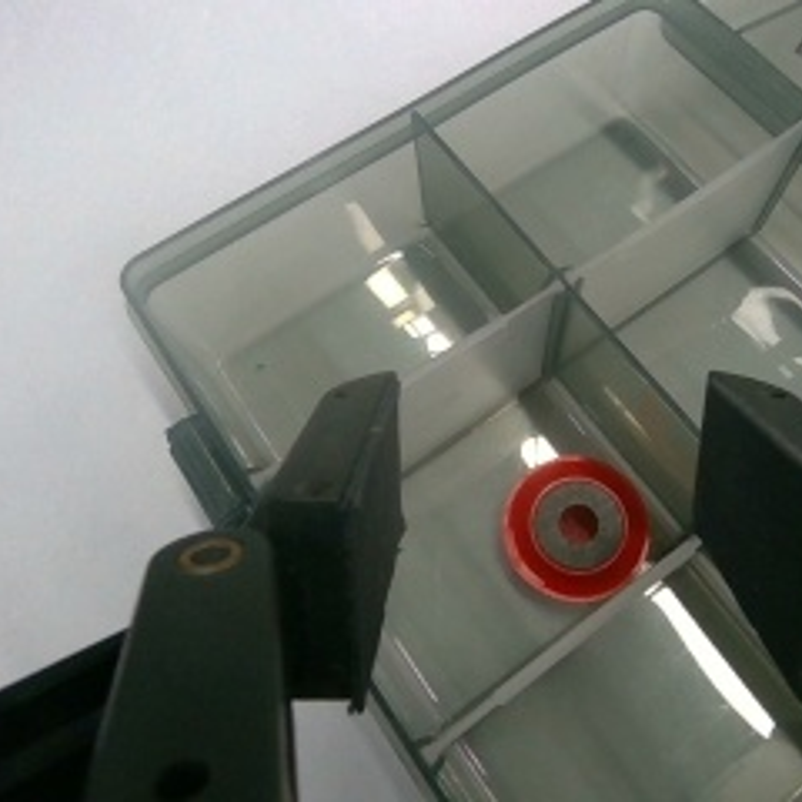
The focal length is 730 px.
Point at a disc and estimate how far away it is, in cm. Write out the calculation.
Position in the image: (576, 509)
Edges: (576, 456), (576, 599)
Size in the image = 599 - 456 = 143 px
True size ~ 2.8 cm
Distance = focal length * true size / size in the image = 730 * 2.8 / 143 = 14.3 cm
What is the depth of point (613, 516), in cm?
14.6
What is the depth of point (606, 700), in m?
0.139
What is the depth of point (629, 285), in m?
0.150
